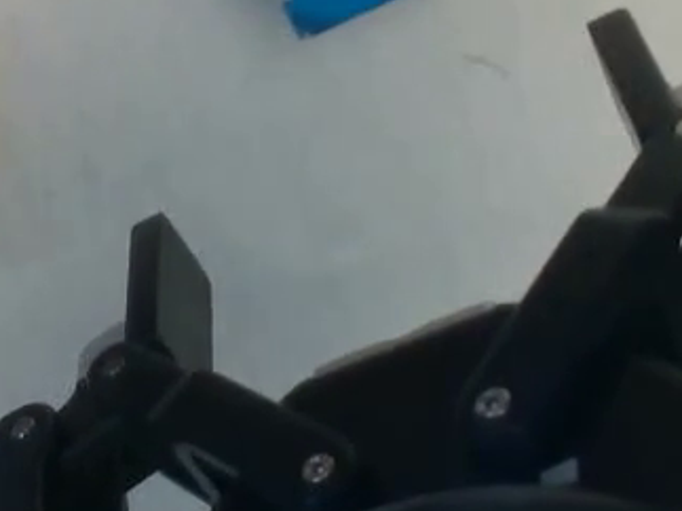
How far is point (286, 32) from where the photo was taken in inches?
15.58

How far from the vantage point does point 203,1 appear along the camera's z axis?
387 millimetres

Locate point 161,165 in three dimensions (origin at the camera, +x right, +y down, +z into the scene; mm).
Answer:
(-58, -29, 417)

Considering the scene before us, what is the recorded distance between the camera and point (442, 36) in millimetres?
403

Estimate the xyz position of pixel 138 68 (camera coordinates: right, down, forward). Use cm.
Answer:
(-6.3, -5.8, 39.7)

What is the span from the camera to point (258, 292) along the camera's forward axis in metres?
0.451

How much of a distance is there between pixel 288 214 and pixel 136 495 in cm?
14.5

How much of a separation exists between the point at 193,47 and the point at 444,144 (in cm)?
8.9

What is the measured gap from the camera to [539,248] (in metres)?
0.454

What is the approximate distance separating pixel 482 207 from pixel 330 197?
0.052 metres

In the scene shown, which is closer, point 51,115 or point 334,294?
point 51,115

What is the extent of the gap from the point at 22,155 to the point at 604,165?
191 millimetres

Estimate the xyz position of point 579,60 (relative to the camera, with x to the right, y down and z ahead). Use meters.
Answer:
(0.074, -0.060, 0.413)

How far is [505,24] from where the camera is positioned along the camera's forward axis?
40.3 centimetres

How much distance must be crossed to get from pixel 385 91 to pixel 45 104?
10.7 centimetres

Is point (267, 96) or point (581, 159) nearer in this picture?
point (267, 96)

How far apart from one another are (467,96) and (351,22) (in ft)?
0.152

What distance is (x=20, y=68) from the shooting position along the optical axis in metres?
0.392

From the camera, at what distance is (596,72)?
1.364 ft

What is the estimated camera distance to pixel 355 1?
1.105ft
